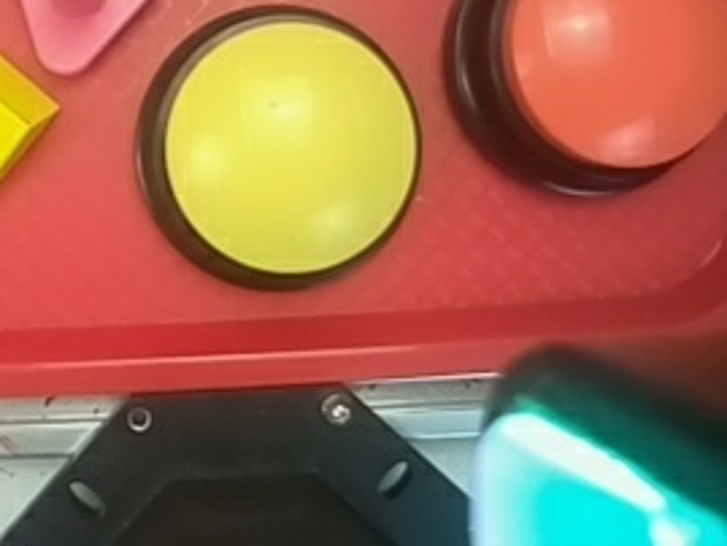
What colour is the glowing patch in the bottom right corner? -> Bright turquoise
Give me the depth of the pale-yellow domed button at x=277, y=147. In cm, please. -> 24.3
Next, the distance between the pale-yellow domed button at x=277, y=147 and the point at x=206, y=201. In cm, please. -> 2.4
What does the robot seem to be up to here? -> It may be getting ready to press or pick up something on the tray, though the exact task isn't clear.
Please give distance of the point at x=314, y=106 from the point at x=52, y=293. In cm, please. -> 9.9
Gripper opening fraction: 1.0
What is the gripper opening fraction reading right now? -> 1.0
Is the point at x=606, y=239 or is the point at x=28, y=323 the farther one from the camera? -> point at x=606, y=239
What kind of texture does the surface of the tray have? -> It has a faint raised crisscross, diamond-like pattern.
